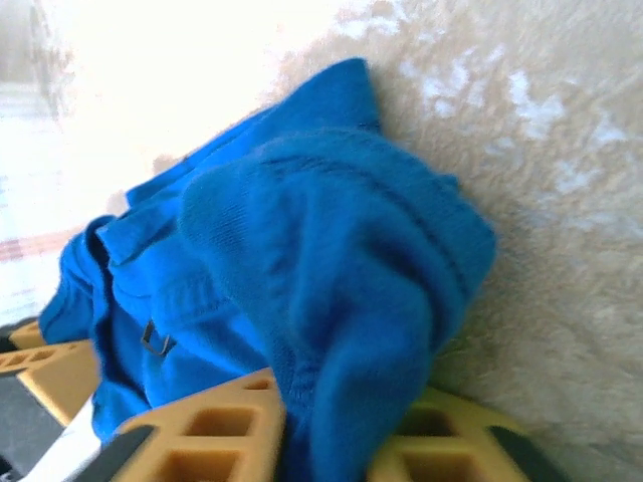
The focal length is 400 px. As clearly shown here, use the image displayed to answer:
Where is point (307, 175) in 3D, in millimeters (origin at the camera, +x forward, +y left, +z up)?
(65, 2, 10)

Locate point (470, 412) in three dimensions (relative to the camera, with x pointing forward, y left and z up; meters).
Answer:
(0.068, -0.026, -0.030)

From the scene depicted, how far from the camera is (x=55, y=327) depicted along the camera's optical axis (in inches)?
8.48

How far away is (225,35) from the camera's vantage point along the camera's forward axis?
0.331 ft

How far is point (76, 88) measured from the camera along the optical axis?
20.6 cm

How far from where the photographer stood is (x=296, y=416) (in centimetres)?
6.4

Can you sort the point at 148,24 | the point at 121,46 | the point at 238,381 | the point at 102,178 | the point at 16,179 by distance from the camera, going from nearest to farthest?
the point at 238,381 < the point at 148,24 < the point at 121,46 < the point at 102,178 < the point at 16,179

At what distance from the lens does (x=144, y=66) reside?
0.141 meters

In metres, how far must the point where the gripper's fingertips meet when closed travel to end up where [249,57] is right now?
0.080

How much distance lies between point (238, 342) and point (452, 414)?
0.055m

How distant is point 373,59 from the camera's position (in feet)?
0.231

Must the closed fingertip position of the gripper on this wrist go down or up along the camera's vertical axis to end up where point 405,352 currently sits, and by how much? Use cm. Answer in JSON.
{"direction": "up", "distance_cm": 1.7}

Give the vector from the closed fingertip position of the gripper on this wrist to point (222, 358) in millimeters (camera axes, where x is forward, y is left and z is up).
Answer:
(10, 26, 2)

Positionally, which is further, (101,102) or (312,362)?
(101,102)

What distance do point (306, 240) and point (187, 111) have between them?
0.274ft

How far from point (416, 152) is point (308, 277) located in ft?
0.094

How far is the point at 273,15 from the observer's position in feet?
0.284

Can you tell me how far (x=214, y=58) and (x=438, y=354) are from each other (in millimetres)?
93

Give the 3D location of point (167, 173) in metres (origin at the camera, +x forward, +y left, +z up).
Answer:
(0.135, 0.052, 0.022)

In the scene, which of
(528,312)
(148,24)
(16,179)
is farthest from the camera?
(16,179)

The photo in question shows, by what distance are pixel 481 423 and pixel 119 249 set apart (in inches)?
4.73

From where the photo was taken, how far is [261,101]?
9.6cm

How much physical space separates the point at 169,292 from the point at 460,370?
0.080 metres

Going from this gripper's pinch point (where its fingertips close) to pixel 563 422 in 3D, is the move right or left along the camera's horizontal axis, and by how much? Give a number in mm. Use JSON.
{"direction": "right", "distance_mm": 37}

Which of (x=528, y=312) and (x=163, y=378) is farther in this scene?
(x=163, y=378)

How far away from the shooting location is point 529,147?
55mm

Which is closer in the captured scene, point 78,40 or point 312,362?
point 312,362
